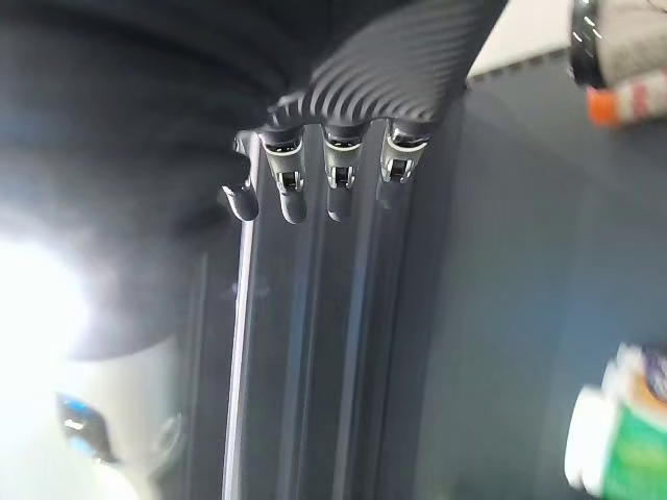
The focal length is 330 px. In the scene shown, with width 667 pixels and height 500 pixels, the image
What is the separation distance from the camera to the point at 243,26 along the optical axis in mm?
43

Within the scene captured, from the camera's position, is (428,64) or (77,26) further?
(428,64)

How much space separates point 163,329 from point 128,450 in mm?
27

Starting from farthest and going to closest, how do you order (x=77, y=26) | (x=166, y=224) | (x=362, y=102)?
(x=362, y=102) > (x=166, y=224) > (x=77, y=26)

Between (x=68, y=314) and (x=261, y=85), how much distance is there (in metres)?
0.051

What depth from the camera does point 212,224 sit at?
63 mm

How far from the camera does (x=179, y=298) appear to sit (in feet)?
0.226

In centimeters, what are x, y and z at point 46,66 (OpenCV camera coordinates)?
(-3.1, -2.3, 3.7)

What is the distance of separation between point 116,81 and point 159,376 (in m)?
0.057

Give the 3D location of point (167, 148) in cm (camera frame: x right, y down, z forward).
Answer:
(-2.2, -1.8, 4.9)

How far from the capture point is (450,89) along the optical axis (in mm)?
78

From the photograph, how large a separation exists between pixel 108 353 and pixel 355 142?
0.344 feet

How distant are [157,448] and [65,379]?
0.97 inches

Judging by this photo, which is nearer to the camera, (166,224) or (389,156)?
(166,224)

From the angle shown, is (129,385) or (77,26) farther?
(129,385)

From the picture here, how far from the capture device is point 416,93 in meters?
0.077

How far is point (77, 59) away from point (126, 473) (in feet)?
0.277

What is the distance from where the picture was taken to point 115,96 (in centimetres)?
4.2

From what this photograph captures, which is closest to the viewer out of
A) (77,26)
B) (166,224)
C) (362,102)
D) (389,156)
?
(77,26)

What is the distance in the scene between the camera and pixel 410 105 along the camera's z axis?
0.264 feet

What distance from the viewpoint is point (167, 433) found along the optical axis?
0.073m

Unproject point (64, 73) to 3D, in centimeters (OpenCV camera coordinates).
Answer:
(-2.9, -2.3, 3.8)

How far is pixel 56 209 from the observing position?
4.7 centimetres
